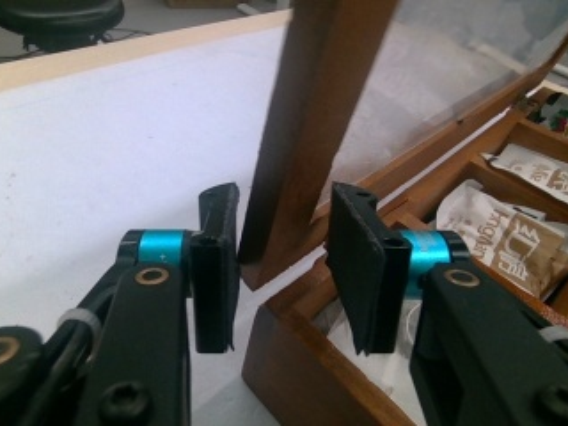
- Depth reading at the spot at pixel (347, 63)? In cm, please. Use a full sentence.
- The camera sees the spot at pixel (347, 63) at a depth of 6.7 cm.
- What's the straight distance from the spot at pixel (229, 118) over to the spot at pixel (80, 63)? In cm, please. Use a full sentence.
- The vector from the spot at pixel (229, 118) to the spot at pixel (80, 63) has a length of 15.0 cm.
- Compute the depth of the spot at pixel (229, 118) in camera coordinates. In cm, please. Use a full sentence.
- The z-distance from the camera to the spot at pixel (229, 118) is 26.5 cm.
